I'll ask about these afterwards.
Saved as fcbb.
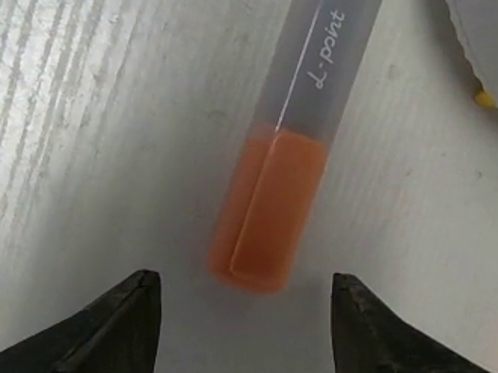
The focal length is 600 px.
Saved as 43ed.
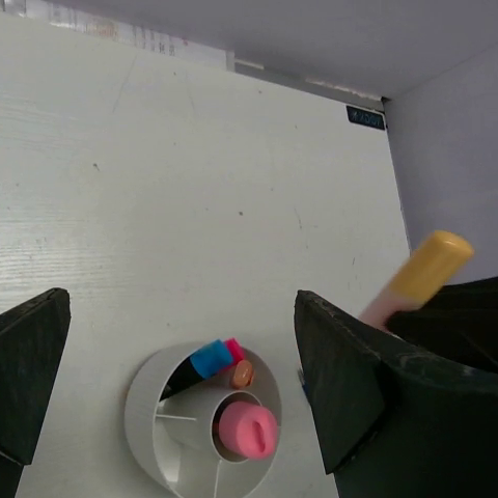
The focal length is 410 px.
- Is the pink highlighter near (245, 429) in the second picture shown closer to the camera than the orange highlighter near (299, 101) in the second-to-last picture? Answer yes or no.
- No
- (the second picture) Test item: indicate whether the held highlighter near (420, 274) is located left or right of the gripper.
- Right
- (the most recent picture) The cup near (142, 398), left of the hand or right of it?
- Left
